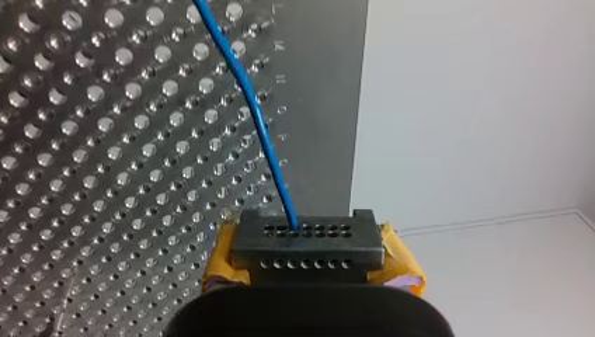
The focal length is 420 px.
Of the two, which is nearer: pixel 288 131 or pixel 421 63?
pixel 288 131

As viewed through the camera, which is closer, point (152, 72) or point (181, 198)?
point (152, 72)

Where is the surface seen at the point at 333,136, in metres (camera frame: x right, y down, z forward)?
(0.022, -0.028, 0.276)

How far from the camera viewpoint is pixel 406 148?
112.8 cm

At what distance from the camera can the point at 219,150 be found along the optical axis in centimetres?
26.8

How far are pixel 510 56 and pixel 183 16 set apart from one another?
3.289ft

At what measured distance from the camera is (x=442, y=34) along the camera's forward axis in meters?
0.95

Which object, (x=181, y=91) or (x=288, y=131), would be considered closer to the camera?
(x=181, y=91)

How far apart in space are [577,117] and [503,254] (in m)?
0.43

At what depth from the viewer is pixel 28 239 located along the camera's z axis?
0.29 metres

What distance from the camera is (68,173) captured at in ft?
0.86

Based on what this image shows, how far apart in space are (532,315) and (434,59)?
2.263ft

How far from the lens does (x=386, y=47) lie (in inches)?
36.83

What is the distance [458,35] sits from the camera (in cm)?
95.6

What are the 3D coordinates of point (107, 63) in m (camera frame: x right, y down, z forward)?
(-0.102, -0.062, 0.224)

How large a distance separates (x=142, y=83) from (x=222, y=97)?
4.4 centimetres

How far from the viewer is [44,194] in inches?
10.51
